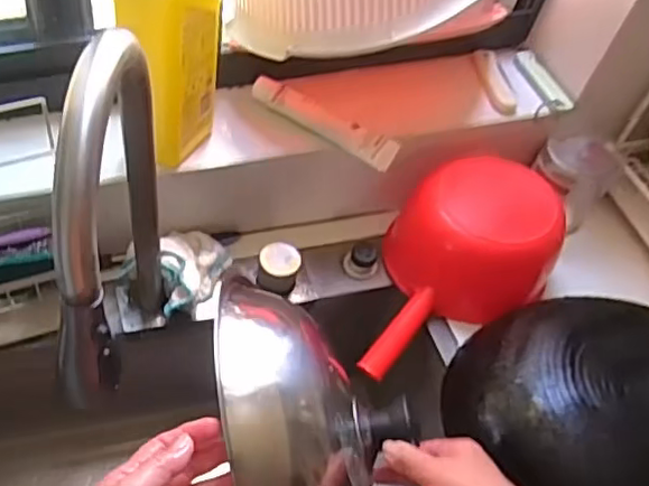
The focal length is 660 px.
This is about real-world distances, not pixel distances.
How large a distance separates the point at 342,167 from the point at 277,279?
6.57 inches

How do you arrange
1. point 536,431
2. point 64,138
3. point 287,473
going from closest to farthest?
point 64,138 → point 287,473 → point 536,431

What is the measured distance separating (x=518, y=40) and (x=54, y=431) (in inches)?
29.52

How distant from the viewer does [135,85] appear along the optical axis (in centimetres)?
50.2

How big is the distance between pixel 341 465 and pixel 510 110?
51.0 cm

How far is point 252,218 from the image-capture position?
0.811 metres

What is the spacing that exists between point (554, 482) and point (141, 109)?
0.475 m

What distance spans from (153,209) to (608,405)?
440 millimetres

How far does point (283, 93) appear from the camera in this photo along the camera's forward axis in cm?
78.2

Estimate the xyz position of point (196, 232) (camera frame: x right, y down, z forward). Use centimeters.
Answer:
(-15.7, -1.3, 79.4)

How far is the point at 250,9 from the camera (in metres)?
0.759

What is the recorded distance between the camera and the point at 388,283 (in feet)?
2.687

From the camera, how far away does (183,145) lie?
0.710m

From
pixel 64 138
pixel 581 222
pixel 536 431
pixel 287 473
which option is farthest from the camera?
pixel 581 222

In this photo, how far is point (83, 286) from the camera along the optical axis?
399mm

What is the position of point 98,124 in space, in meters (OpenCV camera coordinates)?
(-0.135, -0.071, 0.386)

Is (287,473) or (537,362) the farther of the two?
(537,362)

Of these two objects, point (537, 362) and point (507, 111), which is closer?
point (537, 362)

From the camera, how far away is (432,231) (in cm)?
78.7

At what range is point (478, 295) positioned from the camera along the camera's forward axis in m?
0.800

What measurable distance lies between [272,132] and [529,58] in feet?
1.061

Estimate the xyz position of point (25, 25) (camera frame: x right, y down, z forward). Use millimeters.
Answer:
(-315, -230, 679)
